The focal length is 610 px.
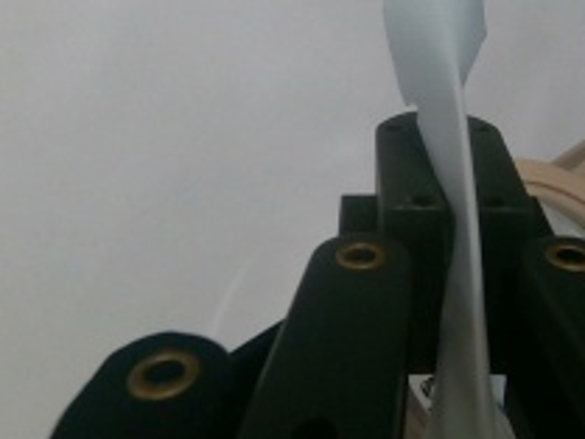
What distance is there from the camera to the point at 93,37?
250 millimetres

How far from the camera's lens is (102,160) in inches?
9.40

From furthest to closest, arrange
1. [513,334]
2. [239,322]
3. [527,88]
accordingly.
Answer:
[527,88]
[239,322]
[513,334]

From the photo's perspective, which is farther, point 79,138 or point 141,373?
point 79,138

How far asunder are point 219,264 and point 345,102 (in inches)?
3.20

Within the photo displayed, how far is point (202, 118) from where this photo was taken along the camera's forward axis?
24.3 cm

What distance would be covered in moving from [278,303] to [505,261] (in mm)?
150

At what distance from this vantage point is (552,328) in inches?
2.59

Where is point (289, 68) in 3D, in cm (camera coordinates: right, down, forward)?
(-0.1, -6.2, 24.8)

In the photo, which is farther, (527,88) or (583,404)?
(527,88)

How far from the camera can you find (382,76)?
0.249 meters

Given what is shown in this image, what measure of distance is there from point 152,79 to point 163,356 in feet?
0.643

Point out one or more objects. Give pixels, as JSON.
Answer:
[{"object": "thin pale blue strip", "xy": [435, 12]}]

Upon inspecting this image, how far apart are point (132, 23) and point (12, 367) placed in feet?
0.438

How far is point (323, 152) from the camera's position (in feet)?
0.791

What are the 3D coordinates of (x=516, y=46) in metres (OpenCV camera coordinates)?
(0.099, -0.077, 0.253)

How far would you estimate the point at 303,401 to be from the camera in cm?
5.7

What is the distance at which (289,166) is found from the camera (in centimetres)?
24.0
